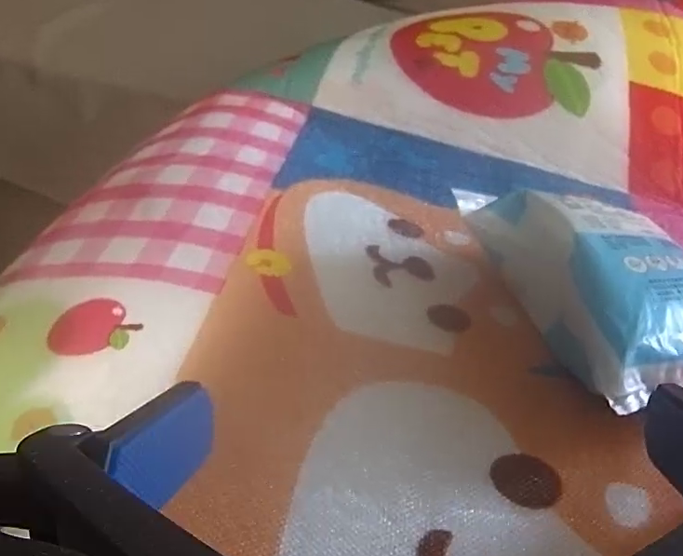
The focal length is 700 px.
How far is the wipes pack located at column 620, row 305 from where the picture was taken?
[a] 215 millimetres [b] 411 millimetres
a
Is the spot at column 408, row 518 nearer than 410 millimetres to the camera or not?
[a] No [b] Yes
b
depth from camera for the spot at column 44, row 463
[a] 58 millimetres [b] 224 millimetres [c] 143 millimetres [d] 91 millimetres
d
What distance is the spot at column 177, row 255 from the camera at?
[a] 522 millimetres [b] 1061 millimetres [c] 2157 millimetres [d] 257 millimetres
d
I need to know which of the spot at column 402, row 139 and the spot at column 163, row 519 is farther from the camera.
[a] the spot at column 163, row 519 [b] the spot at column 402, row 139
b
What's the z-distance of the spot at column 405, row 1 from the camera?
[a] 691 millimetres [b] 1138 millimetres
b
